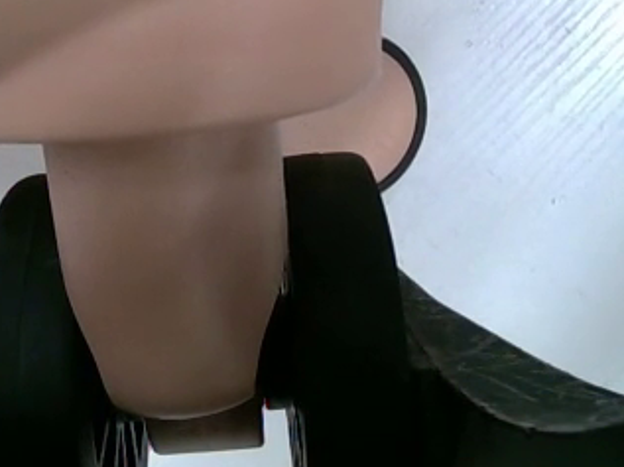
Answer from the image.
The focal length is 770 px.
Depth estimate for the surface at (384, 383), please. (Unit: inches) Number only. 3.4
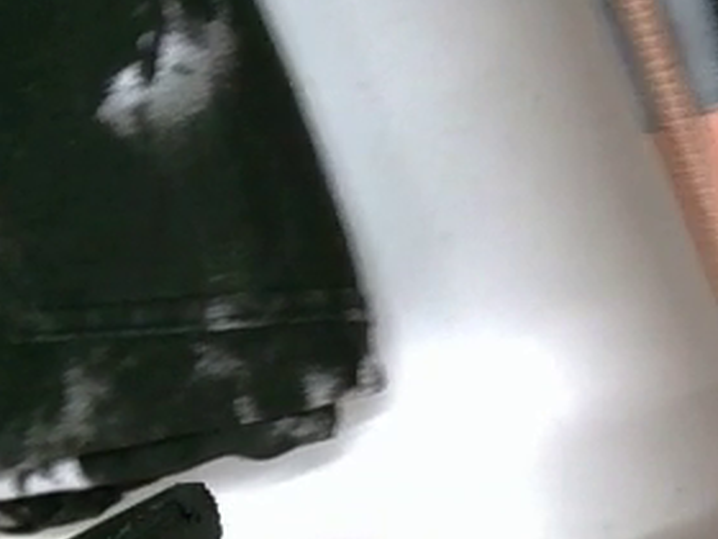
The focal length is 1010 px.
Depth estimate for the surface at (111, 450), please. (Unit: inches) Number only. 9.7
